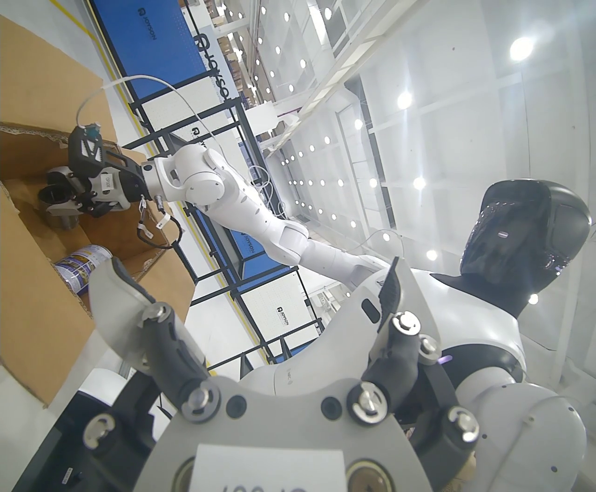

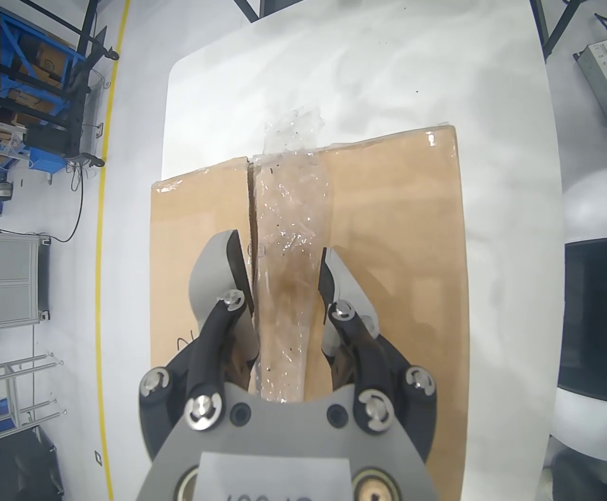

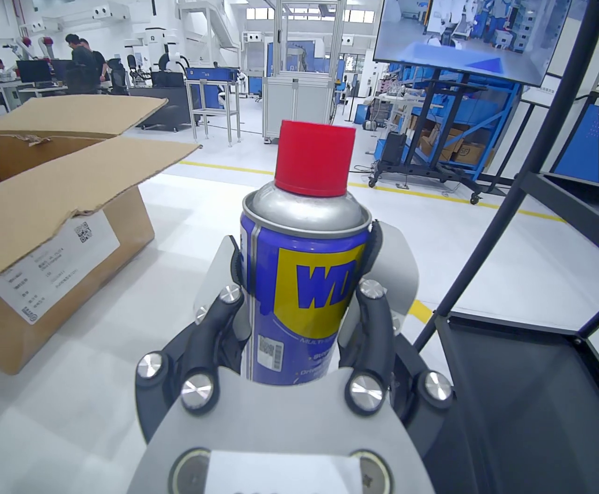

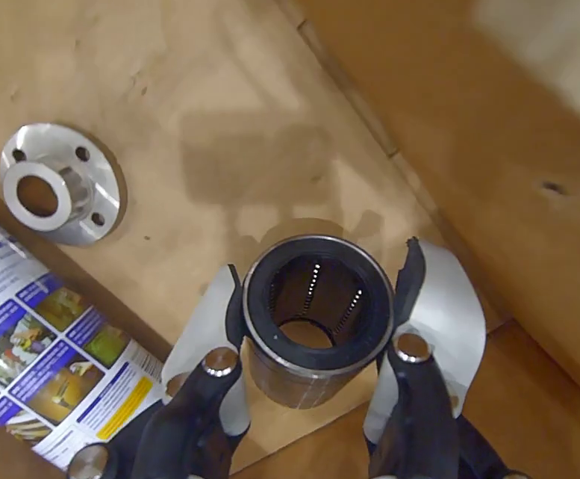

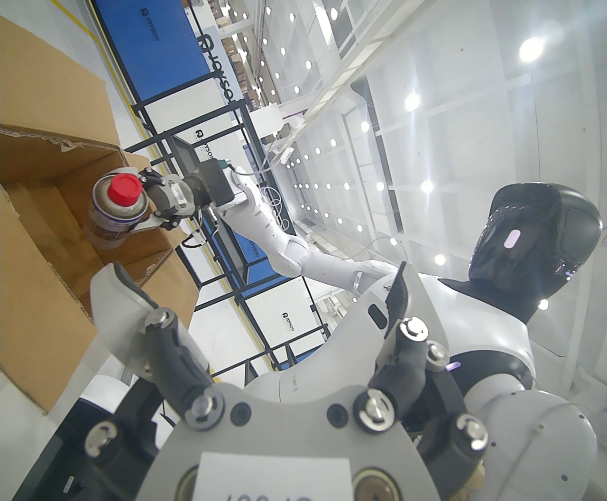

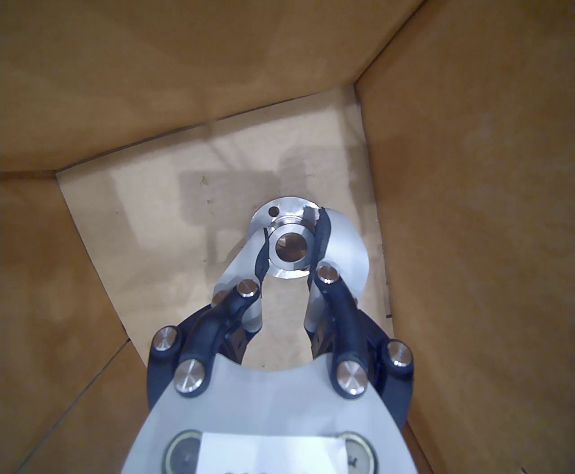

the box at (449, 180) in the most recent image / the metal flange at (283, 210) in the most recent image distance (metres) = 0.08
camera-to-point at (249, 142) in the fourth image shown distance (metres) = 0.16
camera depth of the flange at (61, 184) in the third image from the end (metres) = 0.15
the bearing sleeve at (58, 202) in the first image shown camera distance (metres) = 0.33
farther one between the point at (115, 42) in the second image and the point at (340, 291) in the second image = point at (115, 42) in the second image
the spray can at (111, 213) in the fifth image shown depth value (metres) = 0.29
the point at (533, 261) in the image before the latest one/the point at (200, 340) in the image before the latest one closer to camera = point at (533, 261) in the image before the latest one
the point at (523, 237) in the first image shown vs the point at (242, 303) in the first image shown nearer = point at (523, 237) in the first image shown
